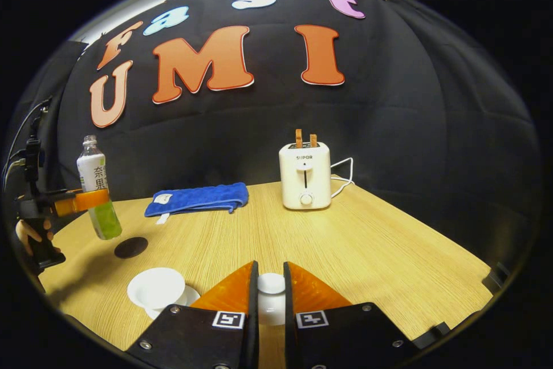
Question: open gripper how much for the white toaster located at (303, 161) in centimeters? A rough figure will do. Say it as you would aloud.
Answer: Twelve centimetres.

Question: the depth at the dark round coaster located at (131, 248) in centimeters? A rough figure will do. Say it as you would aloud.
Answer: Thirty centimetres.

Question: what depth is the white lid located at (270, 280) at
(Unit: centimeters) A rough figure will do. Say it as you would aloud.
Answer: Twelve centimetres.

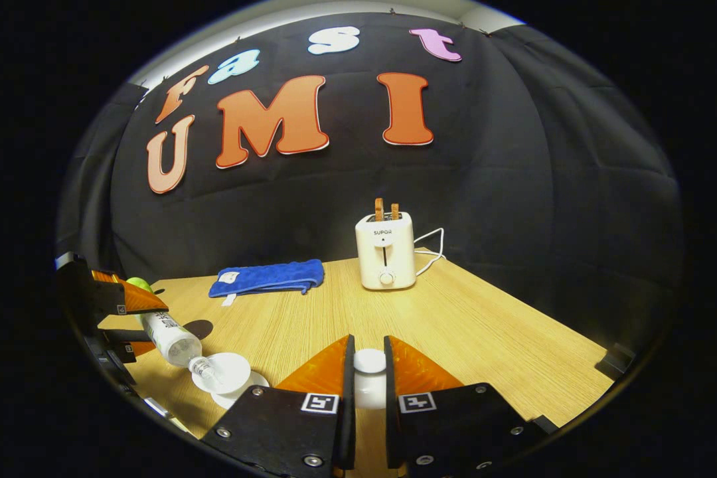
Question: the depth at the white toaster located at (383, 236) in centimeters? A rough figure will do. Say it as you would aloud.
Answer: Forty-three centimetres.

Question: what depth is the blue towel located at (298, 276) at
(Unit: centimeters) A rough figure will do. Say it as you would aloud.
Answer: Fifty-four centimetres.

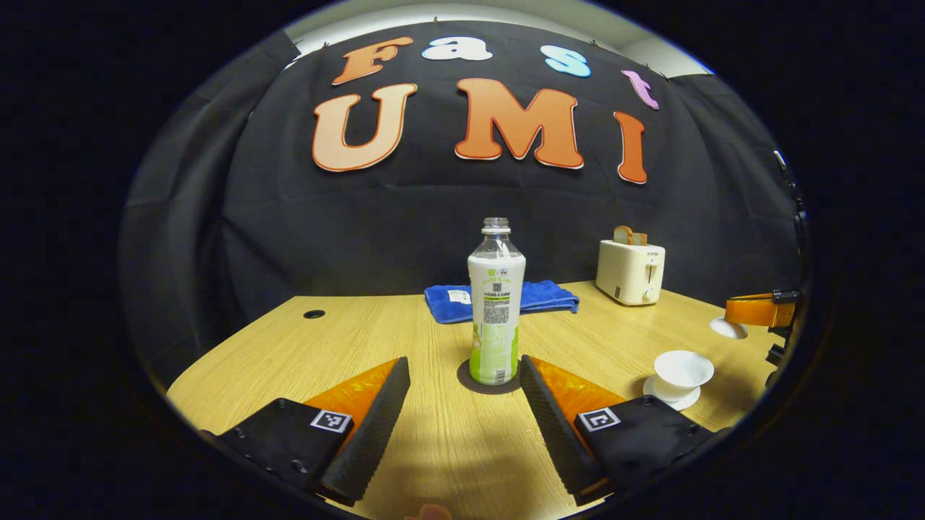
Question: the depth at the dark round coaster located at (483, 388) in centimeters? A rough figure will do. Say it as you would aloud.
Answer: Twenty-six centimetres.

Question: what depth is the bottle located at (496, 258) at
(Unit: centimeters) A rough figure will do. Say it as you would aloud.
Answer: Twenty-two centimetres.

